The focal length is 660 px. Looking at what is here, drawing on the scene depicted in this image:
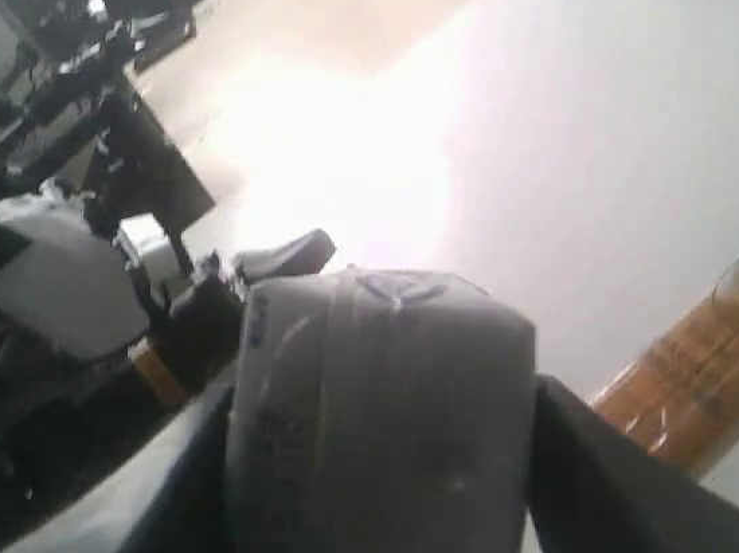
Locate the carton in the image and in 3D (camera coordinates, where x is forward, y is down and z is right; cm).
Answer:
[383, 431], at (9.2, 2.1, 0.2)

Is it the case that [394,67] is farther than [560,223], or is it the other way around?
[394,67]

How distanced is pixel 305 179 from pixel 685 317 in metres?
0.65

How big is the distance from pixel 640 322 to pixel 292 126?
79.1 centimetres

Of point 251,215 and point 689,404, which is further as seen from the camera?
point 251,215

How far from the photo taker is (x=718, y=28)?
31.55 inches

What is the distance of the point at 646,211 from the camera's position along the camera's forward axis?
65.9 centimetres

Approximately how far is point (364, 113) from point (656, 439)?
0.76 m

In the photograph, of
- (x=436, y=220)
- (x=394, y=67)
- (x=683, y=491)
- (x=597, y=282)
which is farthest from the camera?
(x=394, y=67)

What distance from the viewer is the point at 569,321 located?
61.3 cm

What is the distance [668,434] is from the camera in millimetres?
485

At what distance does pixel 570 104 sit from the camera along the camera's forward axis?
842 millimetres

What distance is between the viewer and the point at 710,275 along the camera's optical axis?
577 mm

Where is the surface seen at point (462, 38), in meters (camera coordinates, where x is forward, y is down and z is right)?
(1.117, -0.405, 0.158)

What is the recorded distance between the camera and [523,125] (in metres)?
0.86

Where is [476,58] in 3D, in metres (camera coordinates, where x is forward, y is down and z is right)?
(1.045, -0.347, 0.169)

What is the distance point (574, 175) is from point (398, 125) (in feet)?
1.14

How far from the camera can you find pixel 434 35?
3.844 ft
